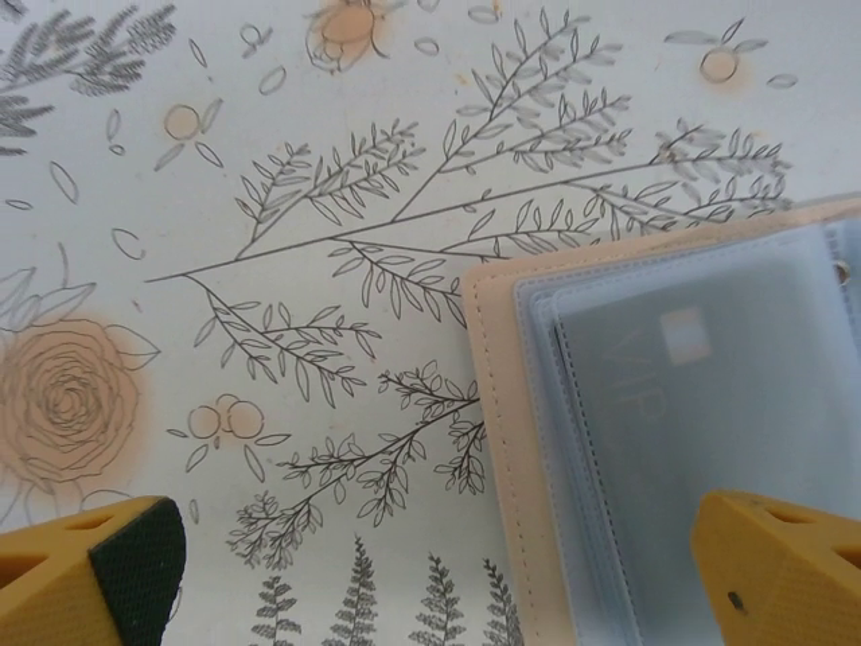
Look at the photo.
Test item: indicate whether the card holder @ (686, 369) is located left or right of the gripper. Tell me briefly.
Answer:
With the gripper as reference, the card holder @ (686, 369) sits to the right.
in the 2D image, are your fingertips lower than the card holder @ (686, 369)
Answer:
Yes.
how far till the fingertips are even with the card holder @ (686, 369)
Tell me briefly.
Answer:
Along the tool axis, the card holder @ (686, 369) sits beyond the tool tip by 3.1 centimeters.
